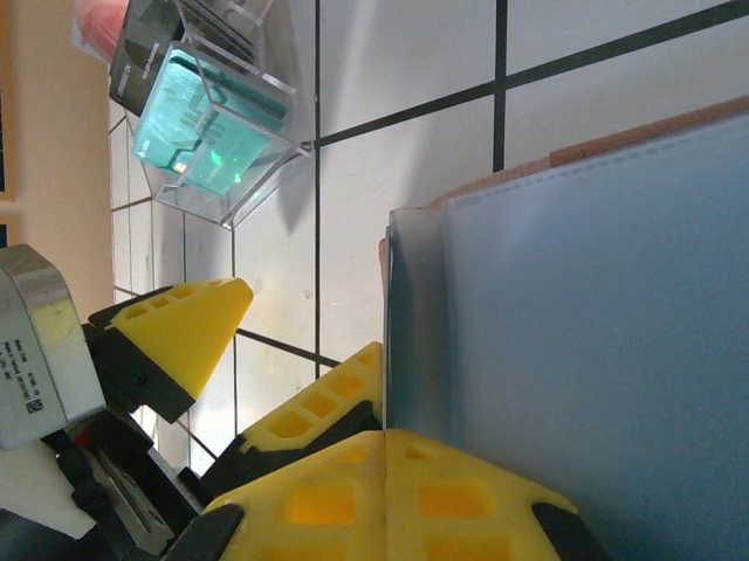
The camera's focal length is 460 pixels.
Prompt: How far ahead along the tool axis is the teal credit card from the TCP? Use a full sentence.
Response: Ignoring sideways offset, the teal credit card is ahead of the fingertips along the gripper's axis by 0.177m.

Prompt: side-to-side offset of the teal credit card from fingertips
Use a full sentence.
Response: The lateral offset of the teal credit card from the gripper fingertips is 0.107m left.

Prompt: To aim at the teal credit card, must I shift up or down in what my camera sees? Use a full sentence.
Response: In the camera picture, the vertical way to aim at the teal credit card is up.

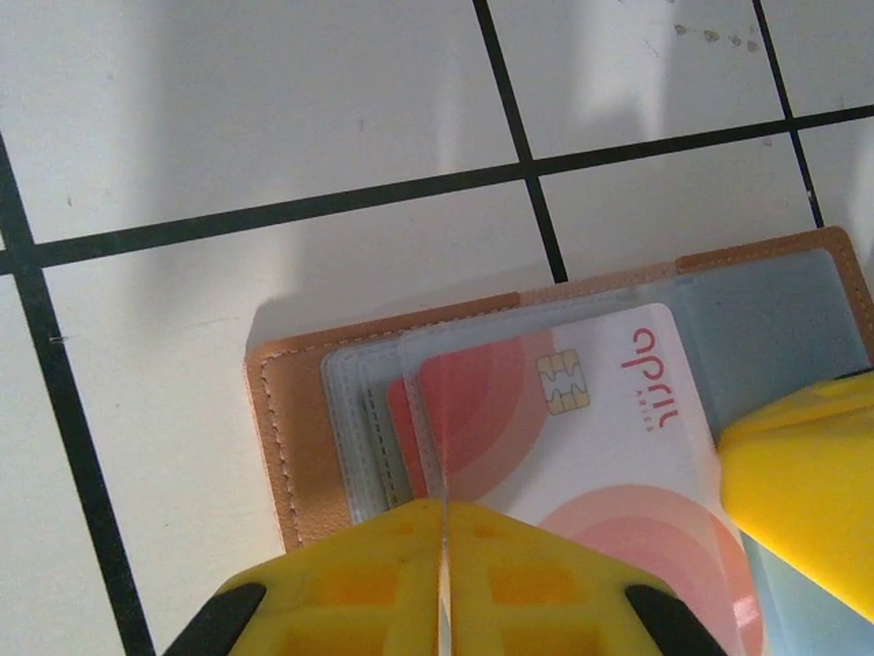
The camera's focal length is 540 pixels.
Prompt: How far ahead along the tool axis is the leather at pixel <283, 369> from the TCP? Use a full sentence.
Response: Ignoring sideways offset, the leather at pixel <283, 369> is ahead of the fingertips along the gripper's axis by 0.016m.

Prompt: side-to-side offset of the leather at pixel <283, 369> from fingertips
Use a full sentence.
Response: The lateral offset of the leather at pixel <283, 369> from the gripper fingertips is 0.029m left.

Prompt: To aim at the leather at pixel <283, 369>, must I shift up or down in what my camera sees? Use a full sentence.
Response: In the camera picture, the vertical way to aim at the leather at pixel <283, 369> is up.

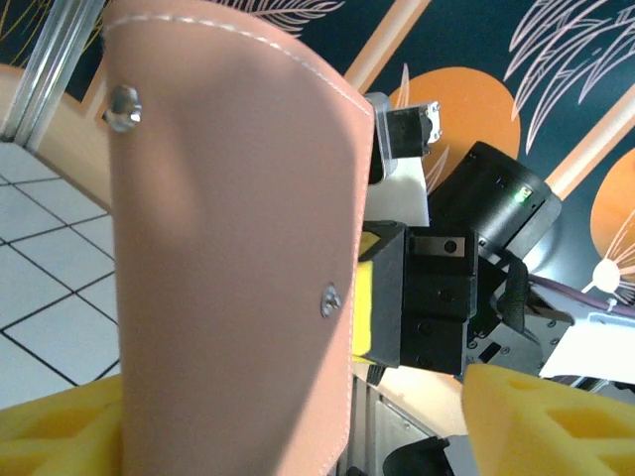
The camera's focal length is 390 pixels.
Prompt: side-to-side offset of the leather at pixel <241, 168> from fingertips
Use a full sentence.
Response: The lateral offset of the leather from the gripper fingertips is 0.012m left.

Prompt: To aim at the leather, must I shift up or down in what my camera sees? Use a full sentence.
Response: In the camera picture, the vertical way to aim at the leather is up.

